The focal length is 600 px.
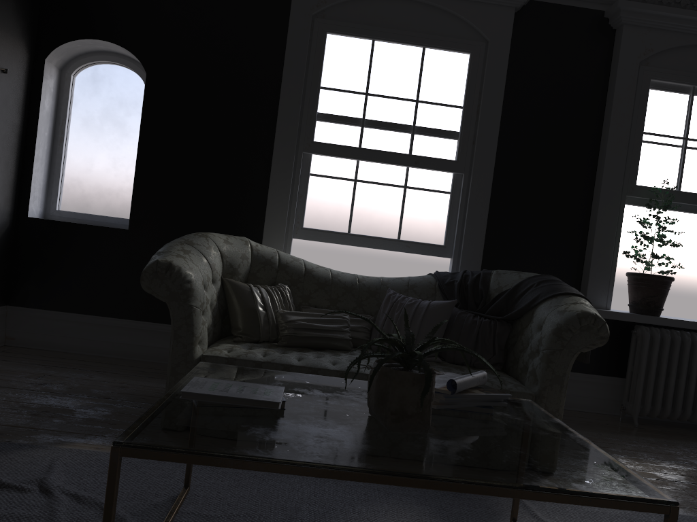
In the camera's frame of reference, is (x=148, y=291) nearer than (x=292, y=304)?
Yes

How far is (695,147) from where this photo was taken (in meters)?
5.19

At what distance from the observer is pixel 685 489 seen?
3.48 m

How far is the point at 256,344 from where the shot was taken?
3859 millimetres

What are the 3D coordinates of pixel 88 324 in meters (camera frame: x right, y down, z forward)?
(-2.17, 0.43, 5.05)

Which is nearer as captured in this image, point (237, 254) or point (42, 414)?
point (42, 414)

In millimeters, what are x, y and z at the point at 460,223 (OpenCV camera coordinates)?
(943, -420, 5084)

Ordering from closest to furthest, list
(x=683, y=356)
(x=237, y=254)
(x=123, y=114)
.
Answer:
(x=237, y=254), (x=683, y=356), (x=123, y=114)

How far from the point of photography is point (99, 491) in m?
2.46

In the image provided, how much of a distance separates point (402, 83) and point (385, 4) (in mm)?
661

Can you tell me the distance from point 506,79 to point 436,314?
233 centimetres

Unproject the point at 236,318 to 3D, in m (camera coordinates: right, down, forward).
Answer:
(-0.74, 0.30, 3.98)

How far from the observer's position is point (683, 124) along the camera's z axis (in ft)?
17.0

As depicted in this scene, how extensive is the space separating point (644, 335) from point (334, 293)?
2591mm

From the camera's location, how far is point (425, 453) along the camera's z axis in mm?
1700

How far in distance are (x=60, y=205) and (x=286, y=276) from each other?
7.81 ft

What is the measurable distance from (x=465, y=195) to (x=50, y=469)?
3.68 m

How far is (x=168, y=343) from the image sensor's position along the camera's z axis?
5.09m

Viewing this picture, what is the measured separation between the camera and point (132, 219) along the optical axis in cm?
506

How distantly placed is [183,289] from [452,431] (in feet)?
6.63

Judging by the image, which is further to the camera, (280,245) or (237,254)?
(280,245)

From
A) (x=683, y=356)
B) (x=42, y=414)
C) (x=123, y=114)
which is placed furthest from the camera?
(x=123, y=114)

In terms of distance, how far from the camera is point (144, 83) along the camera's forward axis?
5316 millimetres
